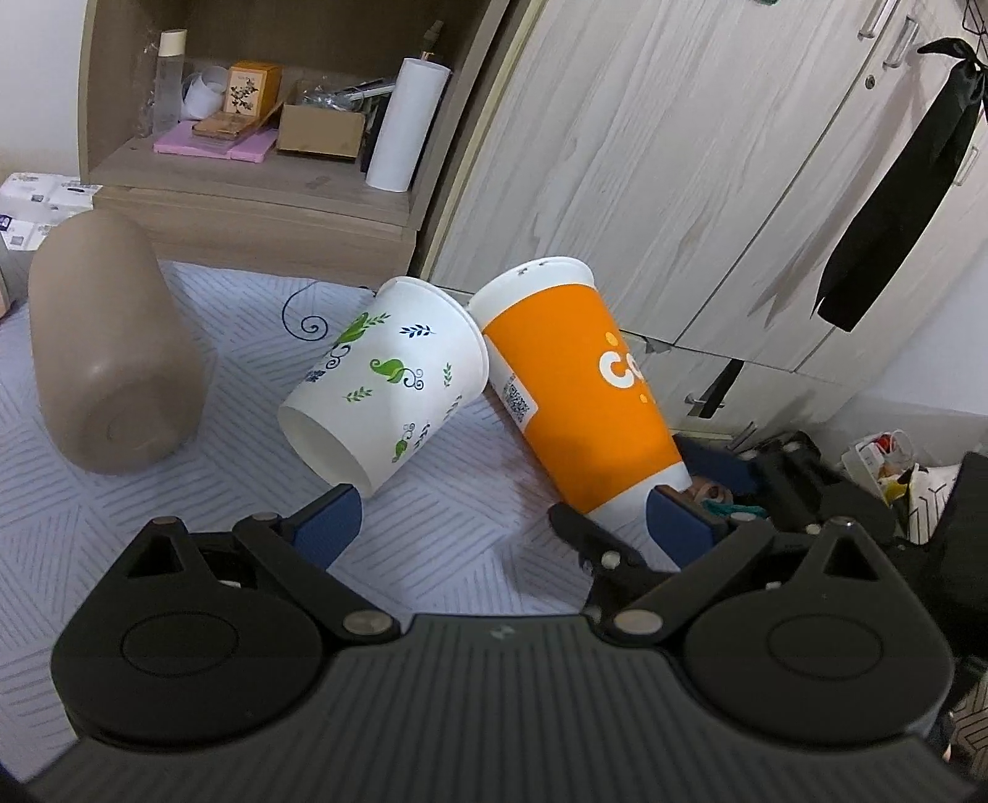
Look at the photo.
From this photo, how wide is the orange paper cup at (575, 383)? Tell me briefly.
Looks like 2.7 inches.
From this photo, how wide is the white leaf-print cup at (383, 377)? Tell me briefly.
Looks like 2.3 inches.
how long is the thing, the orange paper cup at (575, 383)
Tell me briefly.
About 5.6 inches.
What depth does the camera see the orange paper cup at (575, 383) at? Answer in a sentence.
I'd estimate 8.4 inches.
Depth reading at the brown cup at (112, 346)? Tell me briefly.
4.5 inches from the camera.
